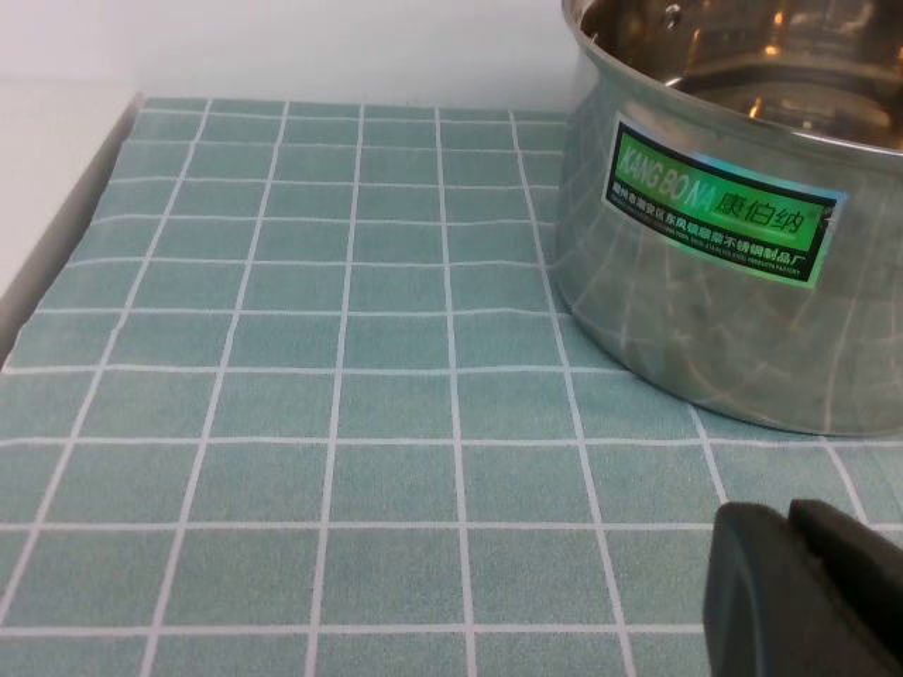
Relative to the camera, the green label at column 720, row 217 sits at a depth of 30 cm.
